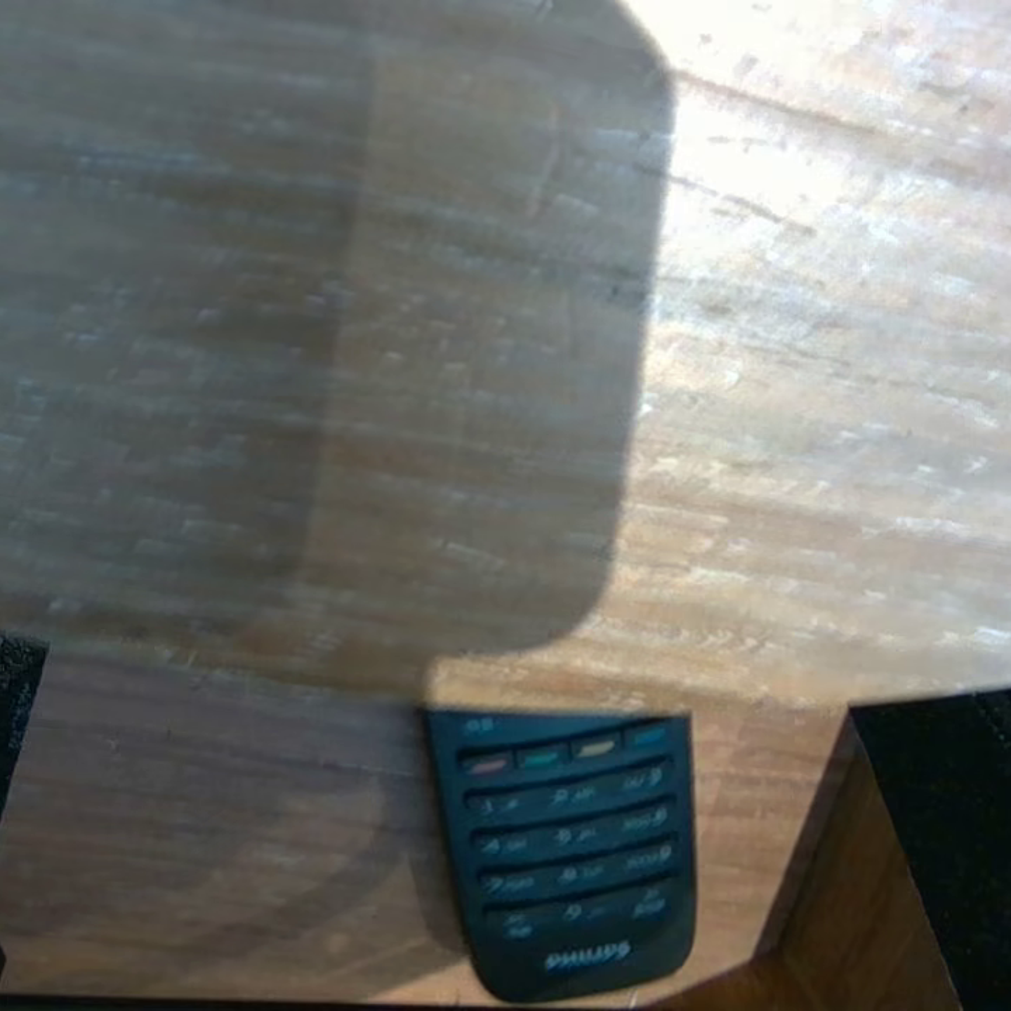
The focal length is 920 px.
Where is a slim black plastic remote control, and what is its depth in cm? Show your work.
Pixel: (570, 844)
Endpoints: (448, 856), (693, 849)
Span in the image = √((693 − 448)² + (856 − 849)²) = 245 px
True span ≈ 4.7 cm
Depth = focal length × true span / span in the image = 920 × 4.7 / 245 = 17.6 cm
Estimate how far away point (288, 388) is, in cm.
6.4
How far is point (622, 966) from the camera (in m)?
0.181
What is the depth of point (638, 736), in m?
0.166
